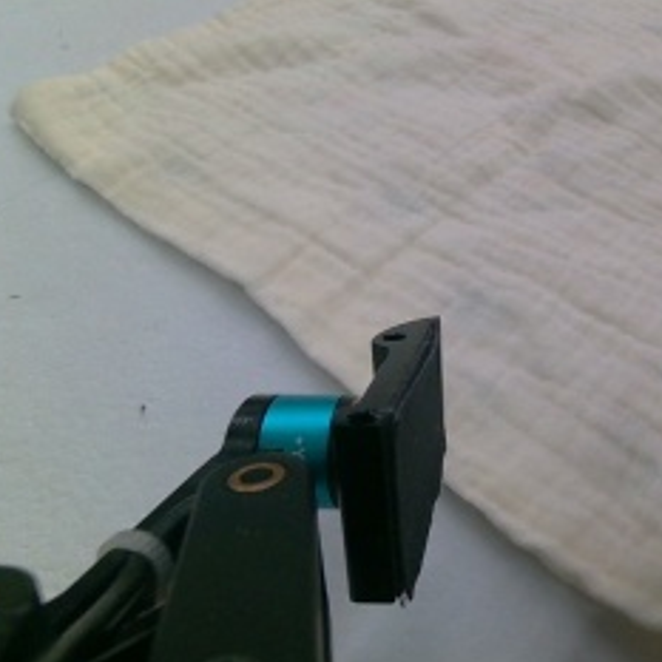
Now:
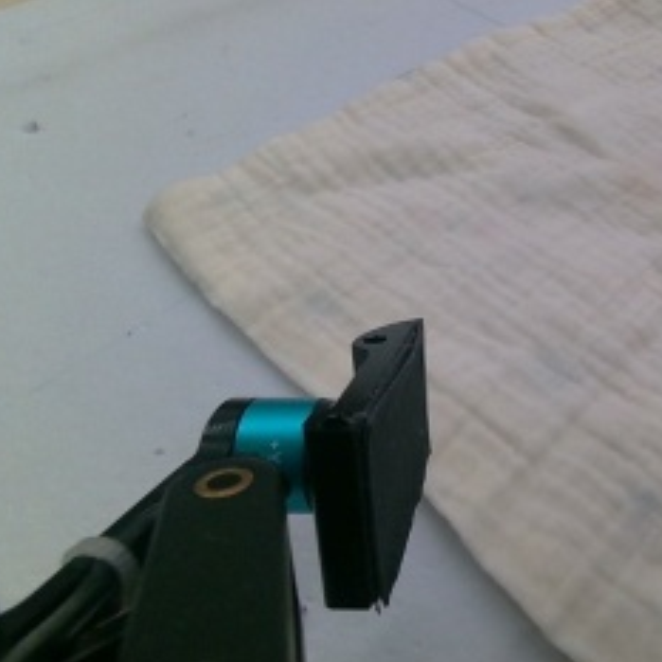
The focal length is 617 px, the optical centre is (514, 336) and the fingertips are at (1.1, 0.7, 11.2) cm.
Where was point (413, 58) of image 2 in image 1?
out of view
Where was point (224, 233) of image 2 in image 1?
[88, 119]
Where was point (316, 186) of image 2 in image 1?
[182, 78]
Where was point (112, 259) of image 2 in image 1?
out of view
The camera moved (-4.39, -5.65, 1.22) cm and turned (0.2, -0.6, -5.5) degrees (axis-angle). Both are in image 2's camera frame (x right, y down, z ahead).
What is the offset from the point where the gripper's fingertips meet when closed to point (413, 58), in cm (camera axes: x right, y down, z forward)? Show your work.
Same point in image 1: out of view, so can't triangulate
Depth by eye ≈ 28.5 cm
Right of the camera = (x - centre x) * depth / focal length = (413 - 514) * 28.5 / 617 = -4.7 cm
Down from the camera = (y - centre y) * depth / focal length = (58 - 336) * 28.5 / 617 = -12.8 cm
From the fingertips = (right, down, depth) - fingertips = (-4.7, -12.8, 28.5) - (1.1, 0.7, 11.2) = (-5.8, -13.5, 17.3) cm
Would the fingertips close on that exact spot? no
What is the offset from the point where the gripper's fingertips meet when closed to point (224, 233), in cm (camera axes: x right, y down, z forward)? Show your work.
Same point in image 1: (88, 119)
Lens distortion: small
Without the rotation = (88, 119) rotated by (-0.2, 0.6, 5.5) degrees = (120, 84)
Disparity in y = 84 - 233 = -149 px
Pixels from centre = 84 - 336 = -252 px
Depth = (focal length * move down - pixels from centre * move ahead) / disparity = (617 * (-5.65) - (-252) * 1.22) / (-149) = (-3486.05 - (-307.44)) / (-149) = -3178.61 / (-149) = 21.3 cm
Right of the camera = (x - centre x) * depth / focal length = (224 - 514) * 21.3 / 617 = -10.0 cm
Down from the camera = (y - centre y) * depth / focal length = (233 - 336) * 21.3 / 617 = -3.6 cm
From the fingertips = (right, down, depth) - fingertips = (-10.0, -3.6, 21.3) - (1.1, 0.7, 11.2) = (-11.1, -4.3, 10.1) cm
Would the fingertips close on that exact spot? no
